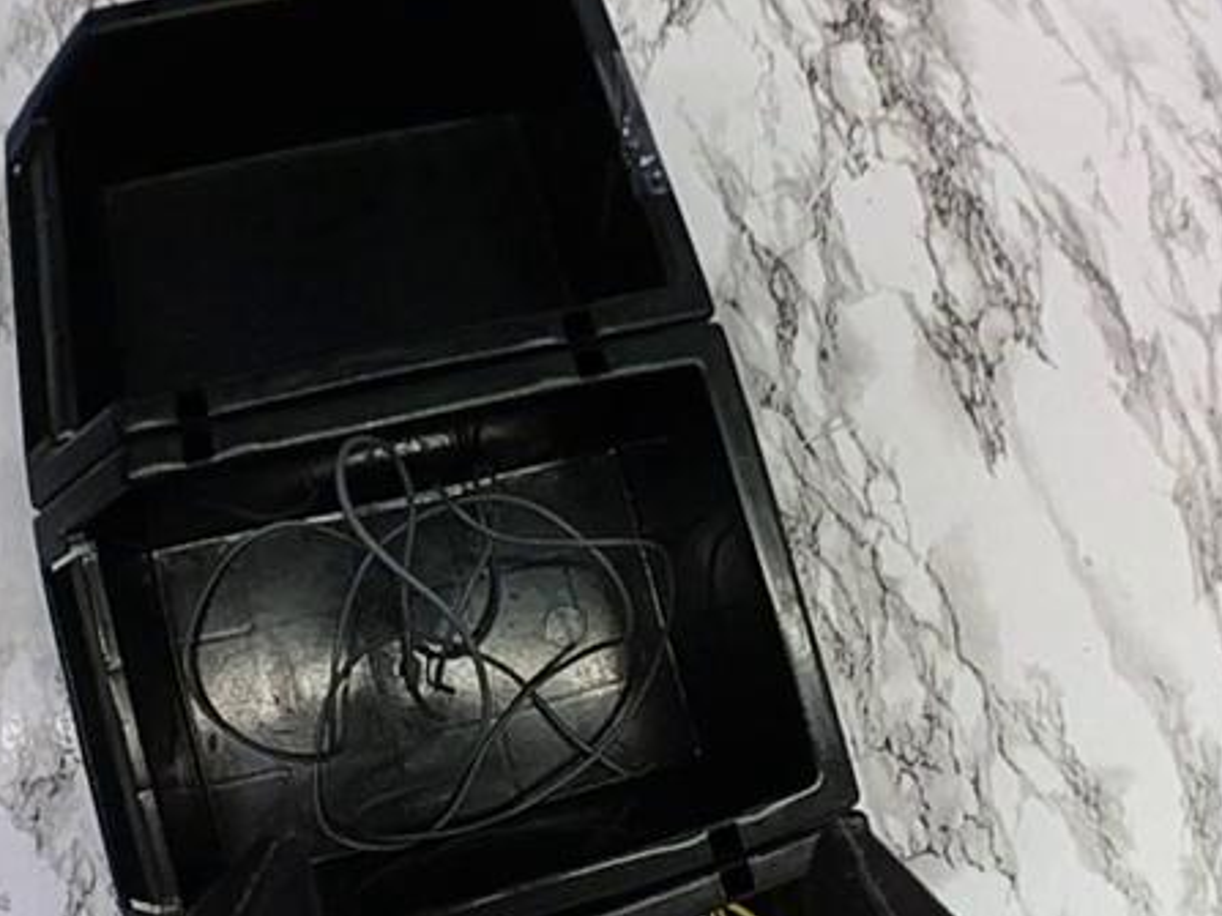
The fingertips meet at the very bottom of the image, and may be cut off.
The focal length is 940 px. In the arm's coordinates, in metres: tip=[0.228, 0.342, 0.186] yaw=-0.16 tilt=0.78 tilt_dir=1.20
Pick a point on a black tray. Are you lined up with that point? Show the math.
Black tray: at (356, 173)
Going straight down, the gripper lands at: (443, 768)
Offset right in the image ≈ -0.033 m
Offset up in the image ≈ 0.184 m
Image right, in the arm's axes = (cos(yaw), sin(yaw)) = (cos(-0.16), sin(-0.16)) = (0.987, -0.159)
Image up, in the arm's axes = (-sin(yaw), cos(yaw)) = (0.159, 0.987)
Move = offset right · image right + offset up · image up = -0.033 · (0.987, -0.159) + 0.184 · (0.159, 0.987) = (-0.003, 0.187) m
New position = tip + move = (0.228, 0.342) + (-0.003, 0.187) = (0.225, 0.529) m
Length of the move = √((-0.003)² + 0.187²) = 0.187 m
Lined up (within 0.02 m)? 0.187 ≥ 0.02, so no
